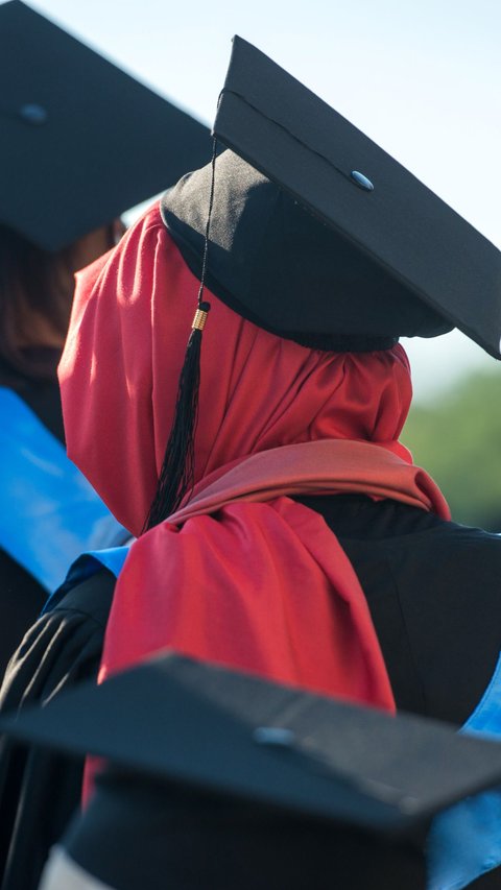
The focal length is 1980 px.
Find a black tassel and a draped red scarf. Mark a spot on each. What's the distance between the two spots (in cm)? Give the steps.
Black tassel: pixel (184, 404), depth ~ 130.9 cm
Draped red scarf: pixel (244, 475), depth ~ 126.1 cm
Offset in the image plane ~ 6.1 cm
Depth offset = 130.9 - 126.1 = 4.8 cm
Distance = sqrt(offset in the image plane**2 + depth offset**2) = sqrt(6.1**2 + 4.8**2) = 7.8 cm
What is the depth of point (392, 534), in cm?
126.0
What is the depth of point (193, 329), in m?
1.309
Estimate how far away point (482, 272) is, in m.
1.391
